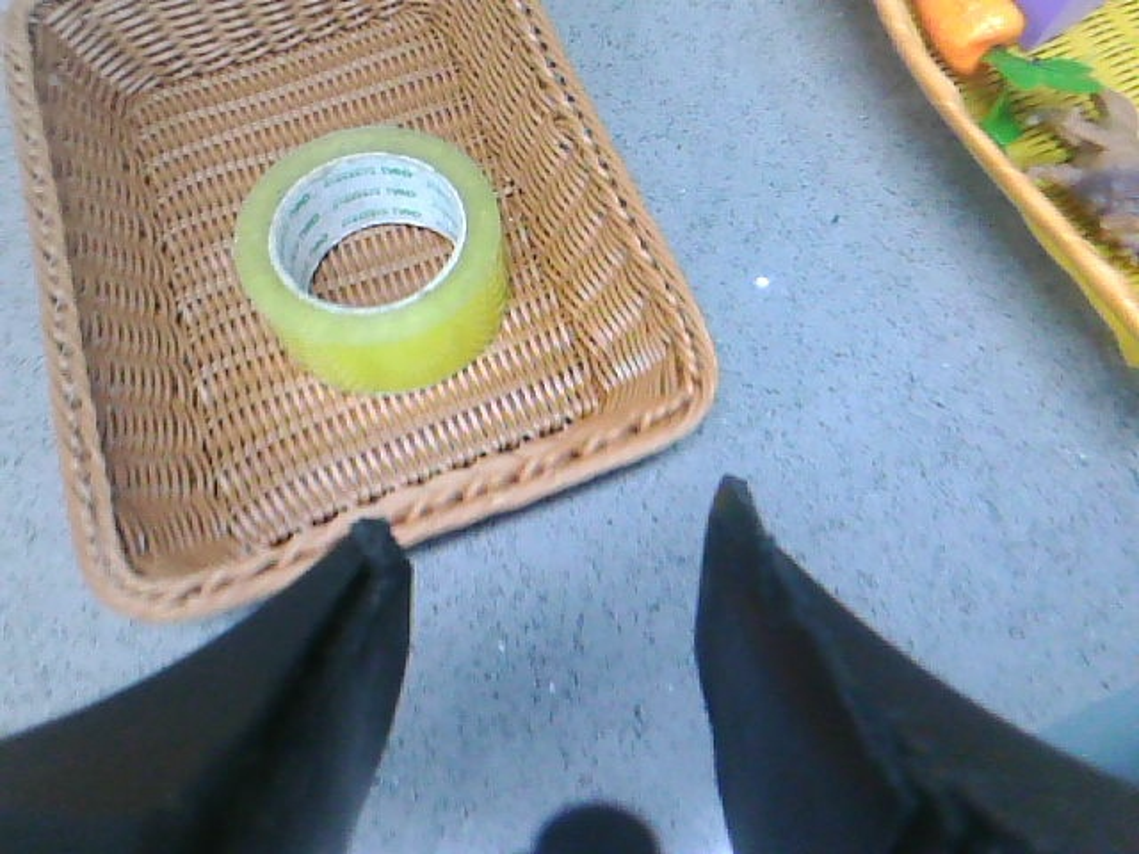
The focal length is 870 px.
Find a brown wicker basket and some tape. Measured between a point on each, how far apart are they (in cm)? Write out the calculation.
Brown wicker basket: at (219, 467), depth ≈ 37.4 cm
Tape: at (358, 178), depth ≈ 38.8 cm
Difference in the image plane ≈ 13.8 cm
Depth difference = 38.8 − 37.4 = 1.4 cm
Straight-line distance = √(difference in the image plane² + depth difference²) = √(13.8² + 1.4²) = 13.9 cm
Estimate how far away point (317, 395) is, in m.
0.389
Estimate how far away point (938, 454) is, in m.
0.383
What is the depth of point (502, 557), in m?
0.367
